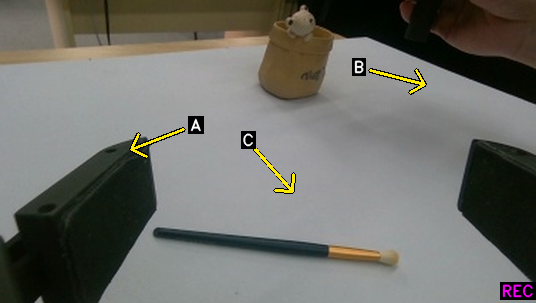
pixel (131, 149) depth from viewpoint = 0.083m
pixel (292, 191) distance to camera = 0.246m
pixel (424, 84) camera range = 0.513m
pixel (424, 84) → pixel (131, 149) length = 0.537m
